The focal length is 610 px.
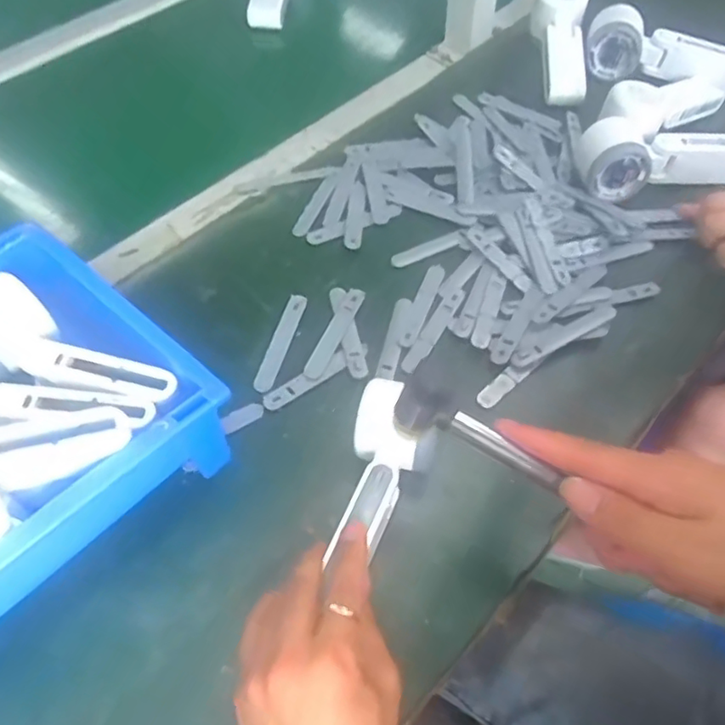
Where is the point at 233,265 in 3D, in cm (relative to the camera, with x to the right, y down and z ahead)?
(-11.1, -8.0, 54.9)

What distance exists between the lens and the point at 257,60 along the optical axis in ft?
2.834

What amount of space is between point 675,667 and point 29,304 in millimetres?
547

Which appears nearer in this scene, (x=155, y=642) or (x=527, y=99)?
(x=155, y=642)

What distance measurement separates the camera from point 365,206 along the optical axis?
23.54 inches

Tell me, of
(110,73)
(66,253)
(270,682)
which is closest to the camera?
(270,682)

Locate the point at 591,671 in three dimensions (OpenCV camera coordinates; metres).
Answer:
(0.183, 0.247, 0.451)

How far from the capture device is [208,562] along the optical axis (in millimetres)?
407

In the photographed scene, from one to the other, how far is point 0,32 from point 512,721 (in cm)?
136.1

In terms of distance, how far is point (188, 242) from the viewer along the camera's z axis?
1.843 feet

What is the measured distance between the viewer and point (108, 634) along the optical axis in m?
0.382

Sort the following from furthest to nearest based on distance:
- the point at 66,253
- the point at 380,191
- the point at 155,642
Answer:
the point at 380,191
the point at 66,253
the point at 155,642

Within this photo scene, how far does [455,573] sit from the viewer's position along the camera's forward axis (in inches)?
15.45

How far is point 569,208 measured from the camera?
57.4 cm

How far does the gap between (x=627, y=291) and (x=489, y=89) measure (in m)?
0.311

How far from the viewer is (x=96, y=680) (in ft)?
1.211

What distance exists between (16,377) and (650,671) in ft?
1.674

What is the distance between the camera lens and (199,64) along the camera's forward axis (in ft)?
2.920

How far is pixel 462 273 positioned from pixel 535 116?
0.240m

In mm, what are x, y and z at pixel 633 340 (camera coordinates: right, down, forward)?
(224, -15, 500)

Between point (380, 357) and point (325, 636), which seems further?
point (380, 357)

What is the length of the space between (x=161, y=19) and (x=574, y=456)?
0.807 meters
